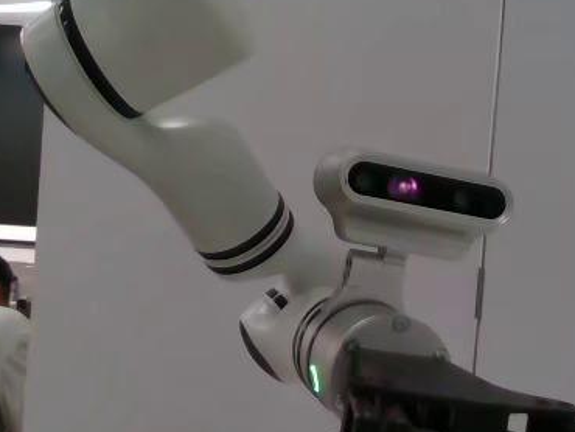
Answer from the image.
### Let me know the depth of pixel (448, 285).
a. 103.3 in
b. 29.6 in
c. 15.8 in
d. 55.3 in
b

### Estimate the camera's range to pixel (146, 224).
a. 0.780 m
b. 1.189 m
a

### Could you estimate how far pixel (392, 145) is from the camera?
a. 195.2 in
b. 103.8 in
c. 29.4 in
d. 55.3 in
c

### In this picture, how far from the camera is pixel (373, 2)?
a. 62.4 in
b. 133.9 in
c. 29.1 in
c

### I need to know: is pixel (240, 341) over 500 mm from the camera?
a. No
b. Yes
b

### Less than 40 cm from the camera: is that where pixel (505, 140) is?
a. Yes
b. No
b

